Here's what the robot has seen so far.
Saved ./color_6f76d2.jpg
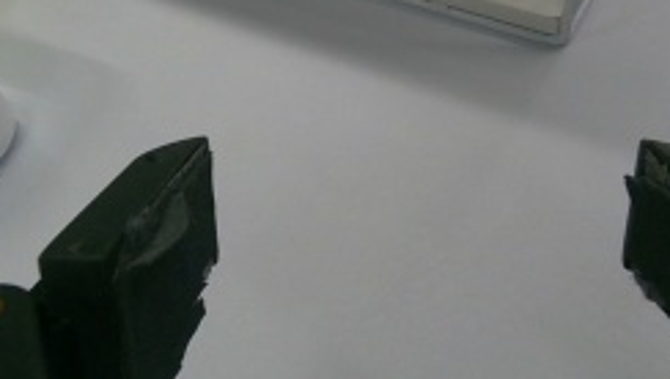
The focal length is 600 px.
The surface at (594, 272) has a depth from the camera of 19.7cm.
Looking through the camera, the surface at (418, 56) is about 26.0cm away.
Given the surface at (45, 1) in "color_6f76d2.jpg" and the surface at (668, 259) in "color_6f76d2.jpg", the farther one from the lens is the surface at (45, 1) in "color_6f76d2.jpg".
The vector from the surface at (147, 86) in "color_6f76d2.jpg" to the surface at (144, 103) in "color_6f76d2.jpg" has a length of 1.0cm.
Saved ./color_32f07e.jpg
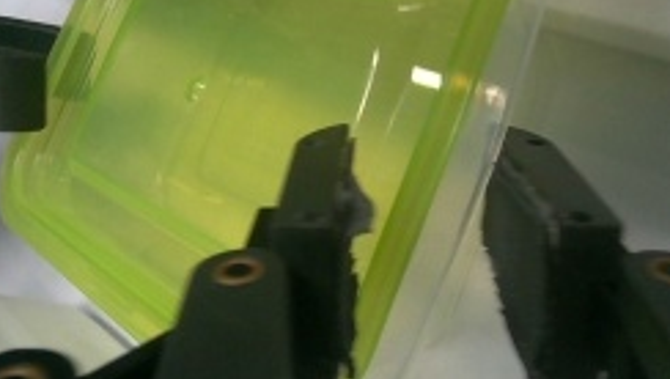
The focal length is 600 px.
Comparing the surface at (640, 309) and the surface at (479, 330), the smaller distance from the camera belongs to the surface at (640, 309).
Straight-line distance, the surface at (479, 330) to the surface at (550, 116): 5.2cm.
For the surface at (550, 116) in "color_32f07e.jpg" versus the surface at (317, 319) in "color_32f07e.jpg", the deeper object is the surface at (550, 116) in "color_32f07e.jpg".
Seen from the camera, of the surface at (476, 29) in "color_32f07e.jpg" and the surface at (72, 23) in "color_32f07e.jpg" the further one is the surface at (72, 23) in "color_32f07e.jpg".
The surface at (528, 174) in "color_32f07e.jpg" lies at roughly 8.2cm from the camera.
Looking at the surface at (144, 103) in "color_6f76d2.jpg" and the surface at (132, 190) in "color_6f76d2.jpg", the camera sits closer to the surface at (132, 190) in "color_6f76d2.jpg".
